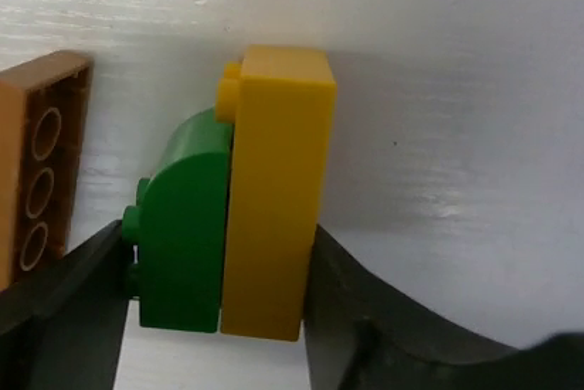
1. Suppose you stand behind the camera facing the same way. Which shoulder, left or right, is the green lego at x=175, y=224 farther from?
right
2. Does the left side of the frame lie nearer to the green lego at x=175, y=224 than the right side does?
yes
